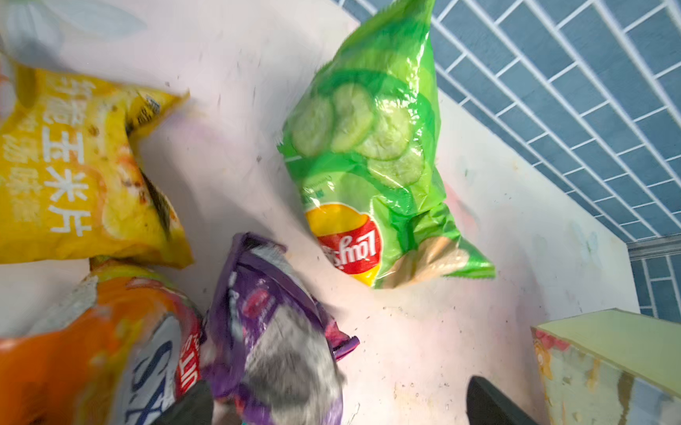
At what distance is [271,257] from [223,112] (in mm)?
144

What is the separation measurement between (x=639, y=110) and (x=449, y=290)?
0.412 m

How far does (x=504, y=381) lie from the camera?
319 millimetres

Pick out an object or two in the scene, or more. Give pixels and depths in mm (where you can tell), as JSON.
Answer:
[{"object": "yellow pack", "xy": [65, 176], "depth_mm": 135}, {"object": "green chip bag", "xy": [375, 151], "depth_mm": 163}, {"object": "purple pack", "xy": [273, 347]}]

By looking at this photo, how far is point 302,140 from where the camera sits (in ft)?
0.580

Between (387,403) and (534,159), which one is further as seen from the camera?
(534,159)

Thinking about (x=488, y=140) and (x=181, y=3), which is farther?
(x=488, y=140)

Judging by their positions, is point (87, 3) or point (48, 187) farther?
point (87, 3)

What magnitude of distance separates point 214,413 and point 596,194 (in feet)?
2.574

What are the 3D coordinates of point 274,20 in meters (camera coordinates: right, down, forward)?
(-0.072, -0.193, 0.300)

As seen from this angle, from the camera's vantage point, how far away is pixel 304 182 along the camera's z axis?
0.176 metres

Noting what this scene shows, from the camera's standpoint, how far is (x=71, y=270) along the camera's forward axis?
0.159 meters

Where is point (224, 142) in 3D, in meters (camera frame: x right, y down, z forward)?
(-0.101, -0.055, 0.232)

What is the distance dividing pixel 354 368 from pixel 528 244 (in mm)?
372

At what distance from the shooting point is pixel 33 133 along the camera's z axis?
132 millimetres

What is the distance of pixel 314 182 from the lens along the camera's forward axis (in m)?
0.174

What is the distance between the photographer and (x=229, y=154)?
0.232m

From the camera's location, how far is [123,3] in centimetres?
22.8
